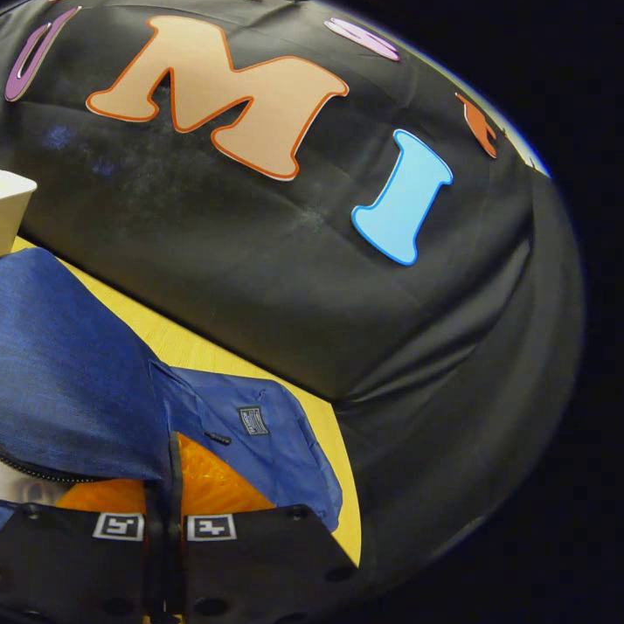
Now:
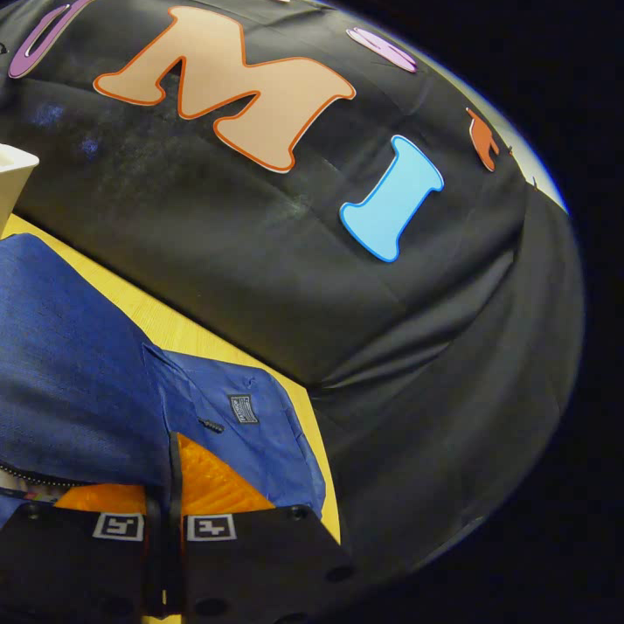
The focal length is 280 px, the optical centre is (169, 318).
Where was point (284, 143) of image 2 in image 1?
[285, 149]
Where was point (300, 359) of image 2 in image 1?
[323, 374]
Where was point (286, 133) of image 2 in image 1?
[285, 138]
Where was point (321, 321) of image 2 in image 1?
[342, 333]
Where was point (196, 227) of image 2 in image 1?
[205, 244]
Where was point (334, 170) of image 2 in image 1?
[341, 173]
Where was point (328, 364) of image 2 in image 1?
[352, 377]
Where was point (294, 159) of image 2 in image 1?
[297, 165]
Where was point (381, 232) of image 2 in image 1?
[396, 234]
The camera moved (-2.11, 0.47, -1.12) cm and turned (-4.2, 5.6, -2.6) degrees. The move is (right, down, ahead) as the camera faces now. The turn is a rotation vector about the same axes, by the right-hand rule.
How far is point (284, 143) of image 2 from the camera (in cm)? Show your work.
In image 1: (285, 149)
Lens distortion: too large to triangulate
Depth ≈ 32.8 cm
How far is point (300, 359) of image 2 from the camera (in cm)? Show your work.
In image 1: (323, 374)
Lens distortion: too large to triangulate
Depth ≈ 54.2 cm
